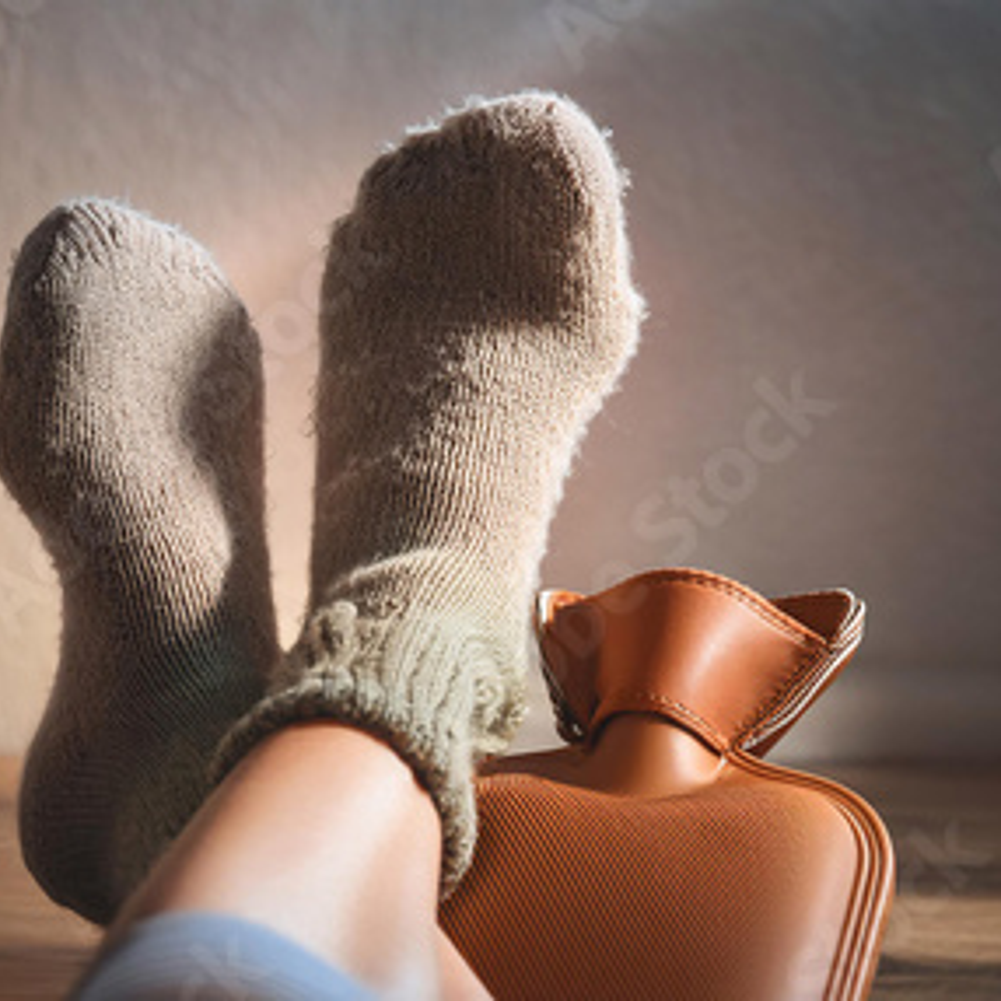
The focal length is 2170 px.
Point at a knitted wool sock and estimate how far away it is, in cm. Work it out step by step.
Pixel: (456, 432)
Opposite edges: (449, 887), (519, 96)
Size in the image = sqrt((519 - 449)**2 + (887 - 96)**2) = 794 px
Actual size ~ 27.0 cm
Distance from the camera = focal length * actual size / size in the image = 2170 * 27.0 / 794 = 73.8 cm
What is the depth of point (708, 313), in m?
0.99
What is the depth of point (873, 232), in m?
0.99
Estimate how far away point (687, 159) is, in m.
0.98
